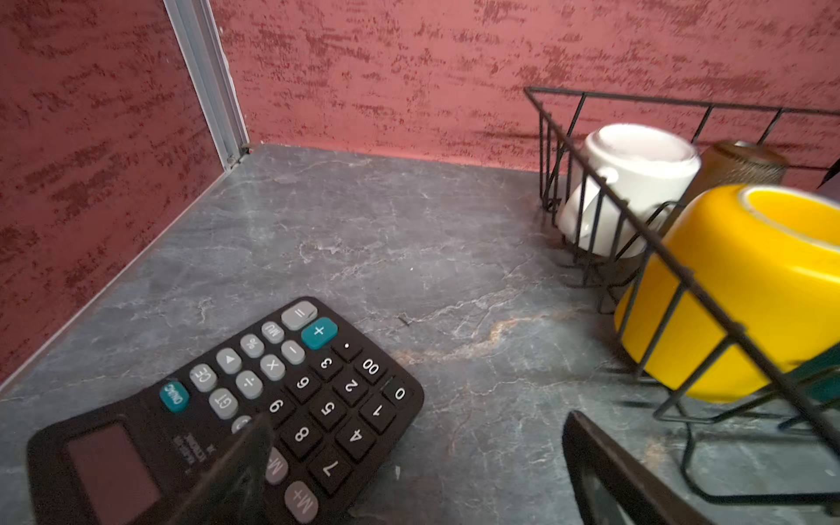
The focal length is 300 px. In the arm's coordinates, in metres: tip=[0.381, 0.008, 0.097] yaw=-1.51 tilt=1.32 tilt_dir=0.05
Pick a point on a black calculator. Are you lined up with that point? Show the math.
Black calculator: pixel (299, 369)
Going straight down, the gripper lands at: (401, 504)
Offset right in the image ≈ -0.066 m
Offset up in the image ≈ 0.058 m
Image right, in the arm's axes = (cos(yaw), sin(yaw)) = (cos(-1.51), sin(-1.51)) = (0.061, -0.998)
Image up, in the arm's axes = (-sin(yaw), cos(yaw)) = (0.998, 0.061)
Move = offset right × image right + offset up × image up = -0.066 × (0.061, -0.998) + 0.058 × (0.998, 0.061) = (0.054, 0.069) m
Target = tip + move = (0.381, 0.008) + (0.054, 0.069) = (0.435, 0.077) m
Distance to move = √(0.054² + 0.069²) = 0.088 m
Lined up (within 0.02 m)? 0.088 ≥ 0.02, so no
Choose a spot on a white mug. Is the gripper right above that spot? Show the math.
White mug: pixel (645, 161)
Going straight down, the gripper lands at: (401, 504)
Offset right in the image ≈ 0.174 m
Offset up in the image ≈ 0.175 m
Image right, in the arm's axes = (cos(yaw), sin(yaw)) = (cos(-1.51), sin(-1.51)) = (0.061, -0.998)
Image up, in the arm's axes = (-sin(yaw), cos(yaw)) = (0.998, 0.061)
Move = offset right × image right + offset up × image up = 0.174 × (0.061, -0.998) + 0.175 × (0.998, 0.061) = (0.185, -0.163) m
Target = tip + move = (0.381, 0.008) + (0.185, -0.163) = (0.566, -0.155) m
Distance to move = √(0.185² + (-0.163)²) = 0.247 m
Lined up (within 0.02 m)? 0.247 ≥ 0.02, so no
